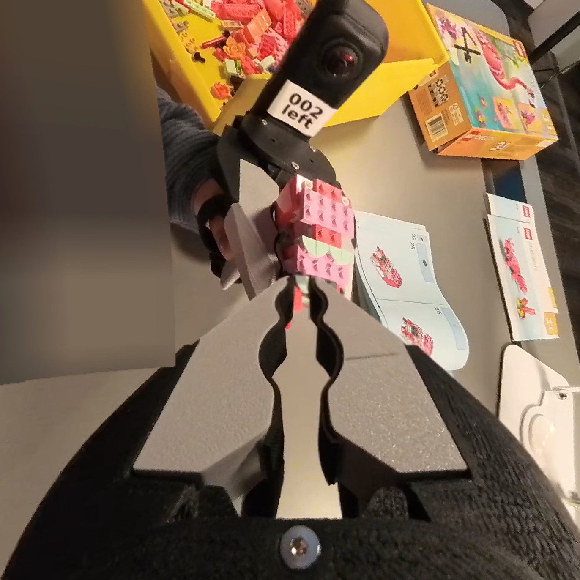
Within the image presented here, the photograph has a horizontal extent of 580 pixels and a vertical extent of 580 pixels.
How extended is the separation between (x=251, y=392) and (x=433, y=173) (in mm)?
511

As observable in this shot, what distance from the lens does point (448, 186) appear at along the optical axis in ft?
1.668

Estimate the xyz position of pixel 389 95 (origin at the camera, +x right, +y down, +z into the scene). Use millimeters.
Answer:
(122, -232, 424)

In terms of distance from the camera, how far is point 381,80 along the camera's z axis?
14.48 inches

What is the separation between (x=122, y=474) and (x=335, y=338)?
60 millimetres

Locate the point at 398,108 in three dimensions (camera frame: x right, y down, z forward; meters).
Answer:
(0.160, -0.259, 0.506)

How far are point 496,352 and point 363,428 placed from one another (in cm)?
46.9

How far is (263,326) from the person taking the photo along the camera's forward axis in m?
0.104

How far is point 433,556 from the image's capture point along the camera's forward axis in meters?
0.046

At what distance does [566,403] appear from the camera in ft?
1.573

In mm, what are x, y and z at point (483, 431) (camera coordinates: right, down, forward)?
(41, 30, 68)

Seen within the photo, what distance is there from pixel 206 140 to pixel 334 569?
26.8 centimetres

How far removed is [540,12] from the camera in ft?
9.243

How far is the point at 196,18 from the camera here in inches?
15.07

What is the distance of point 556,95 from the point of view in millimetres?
2762

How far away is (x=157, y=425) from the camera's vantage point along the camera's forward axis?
0.238ft
